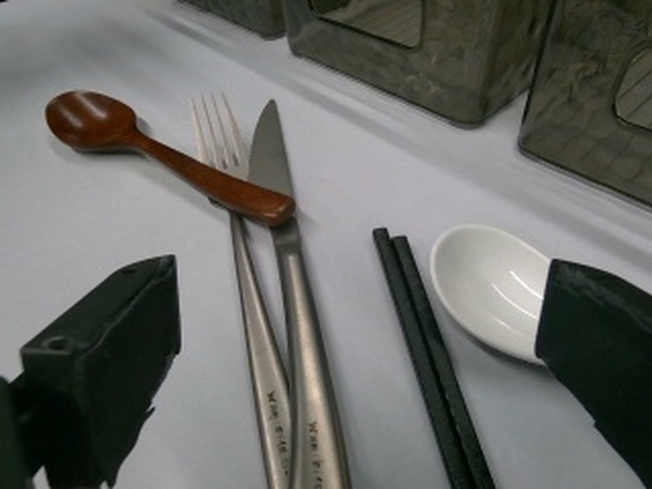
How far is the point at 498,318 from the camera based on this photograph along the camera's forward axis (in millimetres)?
140

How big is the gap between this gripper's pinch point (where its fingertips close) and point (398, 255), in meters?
0.061

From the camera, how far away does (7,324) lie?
0.171 m

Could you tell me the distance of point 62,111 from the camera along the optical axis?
0.241 meters

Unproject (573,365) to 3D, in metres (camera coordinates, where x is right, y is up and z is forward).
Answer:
(0.045, -0.022, 0.082)

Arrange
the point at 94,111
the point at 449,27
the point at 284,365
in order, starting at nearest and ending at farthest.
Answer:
the point at 284,365 < the point at 449,27 < the point at 94,111

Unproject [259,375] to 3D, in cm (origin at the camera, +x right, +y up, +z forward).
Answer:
(-2.2, -4.3, 14.3)

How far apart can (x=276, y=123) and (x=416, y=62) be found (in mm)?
79

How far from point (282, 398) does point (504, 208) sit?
0.383ft

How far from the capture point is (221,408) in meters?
0.139

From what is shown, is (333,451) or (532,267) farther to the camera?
(532,267)

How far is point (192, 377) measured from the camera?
147 millimetres

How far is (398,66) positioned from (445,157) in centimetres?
5.9

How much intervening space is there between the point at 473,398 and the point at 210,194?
133 millimetres

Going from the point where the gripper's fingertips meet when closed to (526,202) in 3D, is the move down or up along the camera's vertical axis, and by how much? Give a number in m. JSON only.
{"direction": "up", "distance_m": 0.024}

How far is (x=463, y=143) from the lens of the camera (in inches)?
8.48

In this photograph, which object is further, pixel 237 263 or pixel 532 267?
pixel 237 263

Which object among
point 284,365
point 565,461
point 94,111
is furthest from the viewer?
point 94,111

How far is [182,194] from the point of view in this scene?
0.695 feet

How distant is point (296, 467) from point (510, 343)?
0.071 meters

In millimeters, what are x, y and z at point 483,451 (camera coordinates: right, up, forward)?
(44, -57, 124)

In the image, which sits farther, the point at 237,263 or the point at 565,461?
the point at 237,263

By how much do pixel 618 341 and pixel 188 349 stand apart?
0.128 metres

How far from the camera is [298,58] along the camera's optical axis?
0.292 metres

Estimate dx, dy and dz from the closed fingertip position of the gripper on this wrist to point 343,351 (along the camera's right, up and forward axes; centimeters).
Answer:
(0.0, -2.9, 3.6)

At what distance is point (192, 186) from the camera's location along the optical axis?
0.205m

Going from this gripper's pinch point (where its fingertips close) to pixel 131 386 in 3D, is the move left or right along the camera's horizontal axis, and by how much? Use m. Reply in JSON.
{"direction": "left", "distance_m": 0.036}
